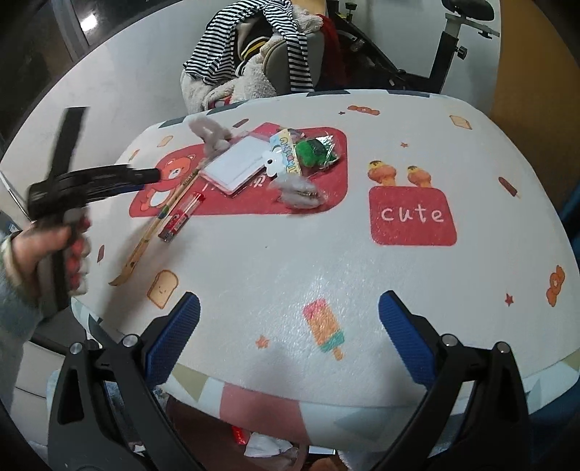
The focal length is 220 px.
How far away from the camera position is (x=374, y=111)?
0.336 meters

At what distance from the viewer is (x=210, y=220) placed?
0.265m

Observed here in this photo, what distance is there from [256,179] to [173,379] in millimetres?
263

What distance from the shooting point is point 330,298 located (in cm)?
18.1

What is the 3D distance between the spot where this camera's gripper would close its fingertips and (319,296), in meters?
0.063

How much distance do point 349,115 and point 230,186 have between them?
0.777 ft

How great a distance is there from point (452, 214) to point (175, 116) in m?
1.201

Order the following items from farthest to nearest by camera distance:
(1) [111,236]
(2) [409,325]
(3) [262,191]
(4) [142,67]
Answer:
(4) [142,67] → (1) [111,236] → (3) [262,191] → (2) [409,325]

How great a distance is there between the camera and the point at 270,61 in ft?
1.652

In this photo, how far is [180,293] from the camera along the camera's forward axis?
8.50 inches

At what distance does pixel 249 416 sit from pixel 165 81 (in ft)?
4.029

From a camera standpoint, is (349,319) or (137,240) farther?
(137,240)

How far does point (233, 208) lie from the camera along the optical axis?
26.8 cm

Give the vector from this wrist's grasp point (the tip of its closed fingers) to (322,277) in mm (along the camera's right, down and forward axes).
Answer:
(27, 3, 64)

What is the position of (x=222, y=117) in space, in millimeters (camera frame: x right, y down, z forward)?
(-159, -267, 454)

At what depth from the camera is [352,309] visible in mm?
171

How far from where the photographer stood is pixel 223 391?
6.03 inches

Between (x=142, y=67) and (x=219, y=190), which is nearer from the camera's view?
(x=219, y=190)

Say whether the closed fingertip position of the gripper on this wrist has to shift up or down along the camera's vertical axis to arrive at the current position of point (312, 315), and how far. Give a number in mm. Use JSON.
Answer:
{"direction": "down", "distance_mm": 33}

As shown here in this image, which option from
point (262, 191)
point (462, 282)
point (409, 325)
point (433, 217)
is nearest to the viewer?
point (409, 325)

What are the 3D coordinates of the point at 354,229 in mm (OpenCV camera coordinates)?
(63, -3, 213)

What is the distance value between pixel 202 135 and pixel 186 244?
186 millimetres

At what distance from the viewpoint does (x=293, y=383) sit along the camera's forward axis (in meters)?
0.148

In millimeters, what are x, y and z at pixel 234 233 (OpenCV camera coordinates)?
(-63, 1, 245)

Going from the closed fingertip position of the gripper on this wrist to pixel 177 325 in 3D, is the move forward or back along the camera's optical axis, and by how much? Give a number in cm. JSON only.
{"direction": "back", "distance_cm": 4.5}

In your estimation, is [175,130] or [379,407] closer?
[379,407]
